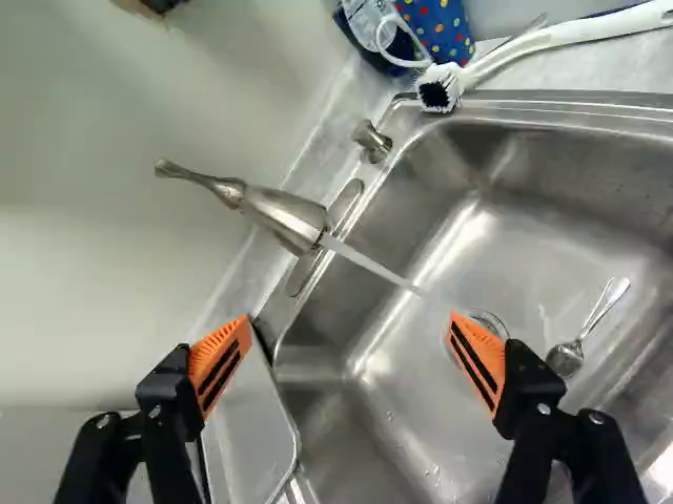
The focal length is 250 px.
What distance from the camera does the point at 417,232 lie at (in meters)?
0.512

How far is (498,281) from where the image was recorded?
457 millimetres

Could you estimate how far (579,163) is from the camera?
11.66 inches

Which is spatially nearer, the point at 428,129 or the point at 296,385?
the point at 428,129

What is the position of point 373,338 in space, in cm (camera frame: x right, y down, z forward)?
(6.3, 17.3, 56.6)

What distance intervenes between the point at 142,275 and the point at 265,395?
304 millimetres

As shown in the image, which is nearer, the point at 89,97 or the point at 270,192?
the point at 270,192

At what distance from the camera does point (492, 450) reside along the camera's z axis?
15.26 inches

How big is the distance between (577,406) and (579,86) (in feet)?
1.304

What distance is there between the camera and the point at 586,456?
9.4 centimetres

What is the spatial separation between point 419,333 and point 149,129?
58.1 cm

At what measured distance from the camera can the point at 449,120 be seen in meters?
0.379

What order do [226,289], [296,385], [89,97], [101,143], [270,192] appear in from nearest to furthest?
[270,192], [89,97], [101,143], [296,385], [226,289]

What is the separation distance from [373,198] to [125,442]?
16.39 inches

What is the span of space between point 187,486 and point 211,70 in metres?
0.485

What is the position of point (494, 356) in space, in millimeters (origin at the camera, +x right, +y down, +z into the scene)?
(78, 50, 131)

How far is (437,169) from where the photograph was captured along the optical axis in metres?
0.451

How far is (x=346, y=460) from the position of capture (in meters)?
0.395

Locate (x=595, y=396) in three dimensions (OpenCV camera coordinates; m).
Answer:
(0.324, 0.175, 0.316)

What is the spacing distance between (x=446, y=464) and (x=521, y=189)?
1.579 ft

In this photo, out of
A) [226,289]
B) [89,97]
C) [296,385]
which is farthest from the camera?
[226,289]

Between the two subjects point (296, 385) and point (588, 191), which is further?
point (296, 385)

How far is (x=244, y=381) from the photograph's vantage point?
502mm
